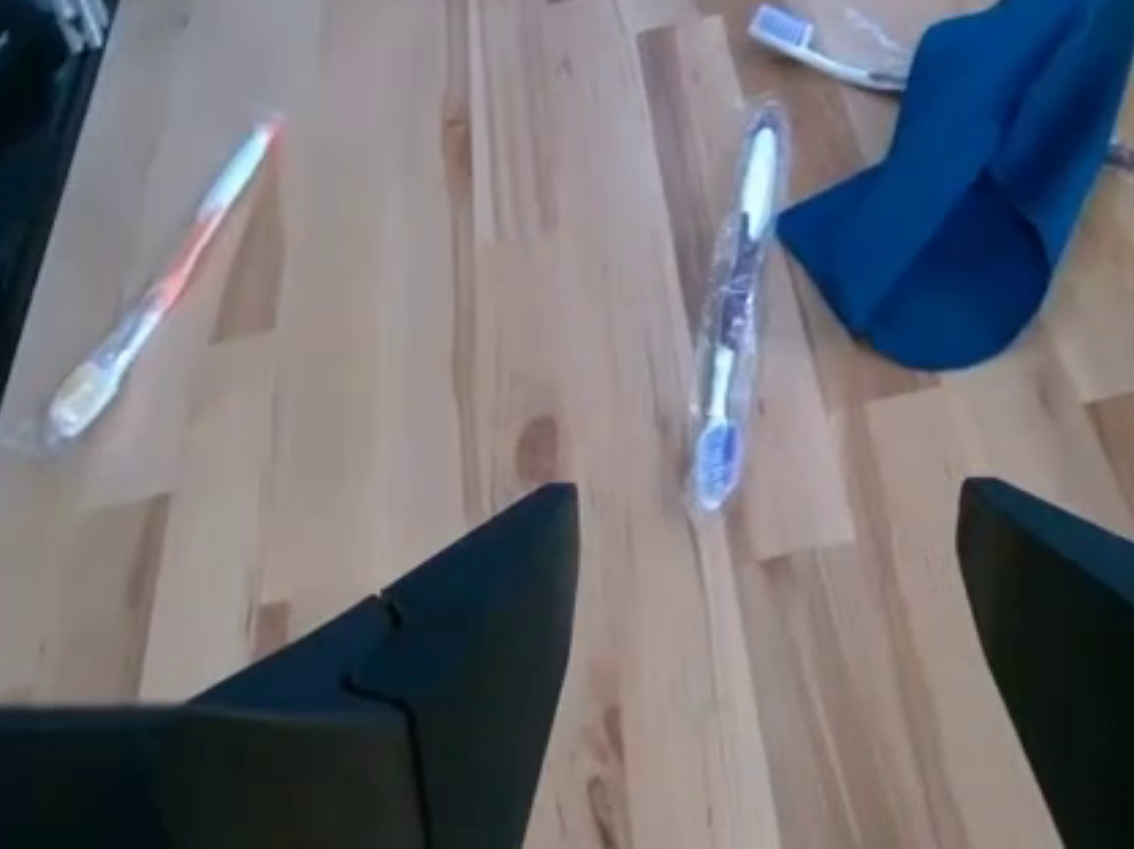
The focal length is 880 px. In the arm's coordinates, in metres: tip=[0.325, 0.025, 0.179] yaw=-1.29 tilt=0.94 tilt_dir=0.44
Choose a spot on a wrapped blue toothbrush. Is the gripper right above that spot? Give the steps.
Wrapped blue toothbrush: at (736, 307)
Spot straight below the gripper: (872, 750)
Gap right in the picture ≈ -0.036 m
Gap up in the picture ≈ 0.160 m
Picture right, in the arm's axes = (cos(yaw), sin(yaw)) = (cos(-1.29), sin(-1.29)) = (0.277, -0.961)
Picture up, in the arm's axes = (-sin(yaw), cos(yaw)) = (0.961, 0.277)
Move = gap right × picture right + gap up × picture up = -0.036 × (0.277, -0.961) + 0.160 × (0.961, 0.277) = (0.144, 0.079) m
New position = tip + move = (0.325, 0.025) + (0.144, 0.079) = (0.469, 0.104) m
Length of the move = √(0.144² + 0.079²) = 0.164 m
Lined up (within 0.02 m)? 0.164 ≥ 0.02, so no
